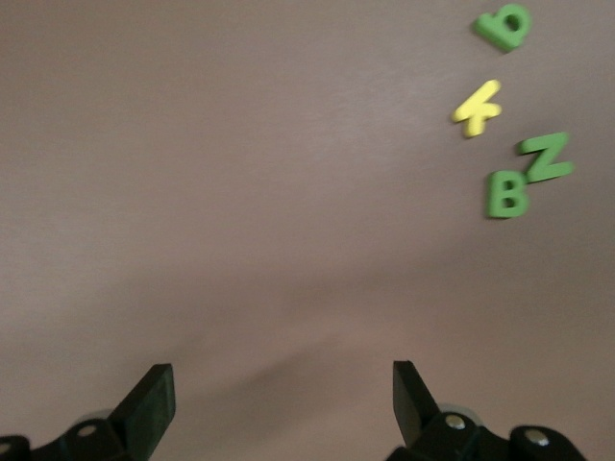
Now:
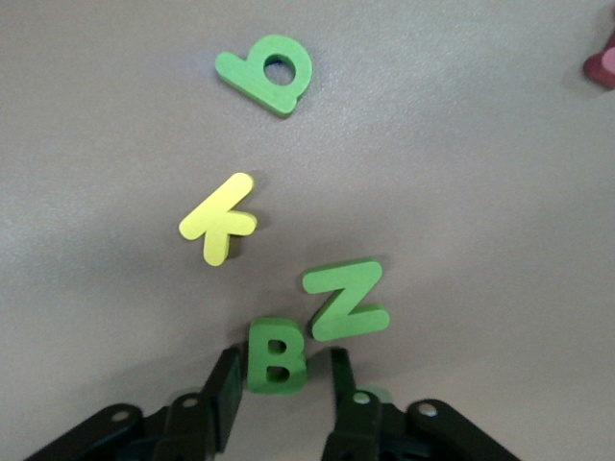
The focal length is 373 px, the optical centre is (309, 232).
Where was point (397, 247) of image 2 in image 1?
[570, 127]
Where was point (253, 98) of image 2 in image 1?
[493, 40]
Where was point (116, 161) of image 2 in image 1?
[414, 77]
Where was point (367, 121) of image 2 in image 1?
[552, 53]
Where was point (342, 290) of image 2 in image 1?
[545, 149]
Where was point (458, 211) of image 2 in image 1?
[604, 105]
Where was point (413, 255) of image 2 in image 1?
[579, 132]
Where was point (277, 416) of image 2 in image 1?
[502, 238]
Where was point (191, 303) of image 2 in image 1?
[454, 163]
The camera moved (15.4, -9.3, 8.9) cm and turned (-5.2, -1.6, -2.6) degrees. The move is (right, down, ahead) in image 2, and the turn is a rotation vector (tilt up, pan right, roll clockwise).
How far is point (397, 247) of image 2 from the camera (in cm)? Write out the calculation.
Match in image 1: (570, 127)
Lens distortion: small
Without the rotation = (570, 127) rotated by (5.2, 1.6, 2.6) degrees = (599, 100)
Shift in x = 599 - 397 = 202 px
Pixels from centre = 599 - 309 = 290 px
Depth = (focal length * move right - pixels from centre * move ahead) / shift = (373 * 15.4 - 290 * 8.9) / 202 = (5744.2 - 2581) / 202 = 3163.2 / 202 = 15.7 cm
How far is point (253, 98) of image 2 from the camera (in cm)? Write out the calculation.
Match in image 1: (493, 40)
Lens distortion: small
Without the rotation = (493, 40) rotated by (5.2, 1.6, 2.6) degrees = (526, 1)
Shift in x = 526 - 253 = 273 px
Pixels from centre = 526 - 309 = 217 px
Depth = (focal length * move right - pixels from centre * move ahead) / shift = (373 * 15.4 - 217 * 8.9) / 273 = (5744.2 - 1931.3) / 273 = 3812.9 / 273 = 14.0 cm
